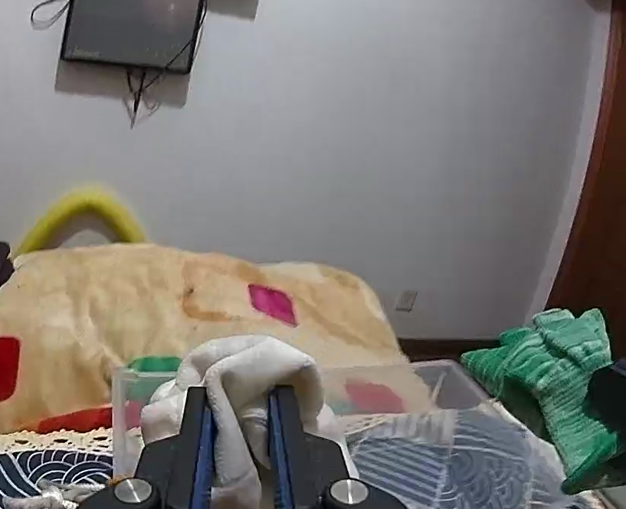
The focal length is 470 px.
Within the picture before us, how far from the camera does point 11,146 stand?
3.888 ft

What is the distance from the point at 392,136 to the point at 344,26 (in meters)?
0.419

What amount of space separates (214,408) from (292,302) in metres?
0.696

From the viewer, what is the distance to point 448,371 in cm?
34.6

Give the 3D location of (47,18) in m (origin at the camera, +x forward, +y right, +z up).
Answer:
(1.096, -0.746, 0.713)

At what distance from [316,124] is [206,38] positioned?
1.470 ft

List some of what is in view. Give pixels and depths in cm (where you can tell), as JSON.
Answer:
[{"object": "white soft cloth", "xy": [244, 382], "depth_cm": 11.8}, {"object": "clear plastic box", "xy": [427, 393]}, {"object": "beige blanket", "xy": [167, 301], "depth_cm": 66.9}]

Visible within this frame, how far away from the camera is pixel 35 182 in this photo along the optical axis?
124.8 centimetres

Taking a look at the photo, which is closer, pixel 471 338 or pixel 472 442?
pixel 472 442

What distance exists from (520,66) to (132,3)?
1481 mm

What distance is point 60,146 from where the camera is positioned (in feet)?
4.083

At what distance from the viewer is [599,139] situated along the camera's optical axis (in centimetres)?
189.8

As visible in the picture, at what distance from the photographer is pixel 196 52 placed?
1298 mm

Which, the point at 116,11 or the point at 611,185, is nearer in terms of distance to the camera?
the point at 116,11

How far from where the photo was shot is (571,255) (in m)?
2.043

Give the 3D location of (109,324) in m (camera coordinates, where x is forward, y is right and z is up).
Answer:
(0.596, -0.276, -0.095)

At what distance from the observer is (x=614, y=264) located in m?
1.783

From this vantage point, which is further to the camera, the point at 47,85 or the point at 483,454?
the point at 47,85
